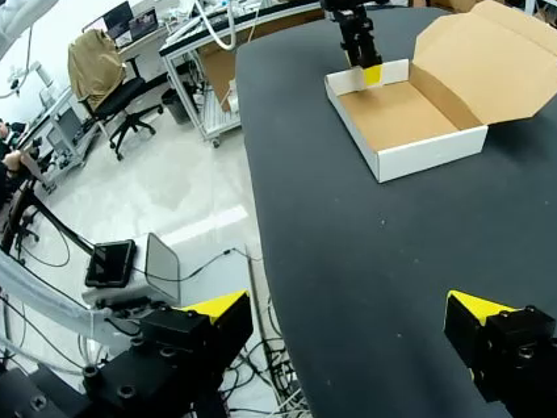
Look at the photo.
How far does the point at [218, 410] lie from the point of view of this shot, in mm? around 733 millimeters
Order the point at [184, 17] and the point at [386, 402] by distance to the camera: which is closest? the point at [386, 402]
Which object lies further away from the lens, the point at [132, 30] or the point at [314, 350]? the point at [132, 30]
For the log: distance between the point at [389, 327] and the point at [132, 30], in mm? around 3385 millimeters
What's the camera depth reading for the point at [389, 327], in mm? around 196 millimeters
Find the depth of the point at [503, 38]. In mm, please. around 224 millimeters
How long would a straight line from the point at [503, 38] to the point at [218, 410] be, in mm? around 1160 millimeters
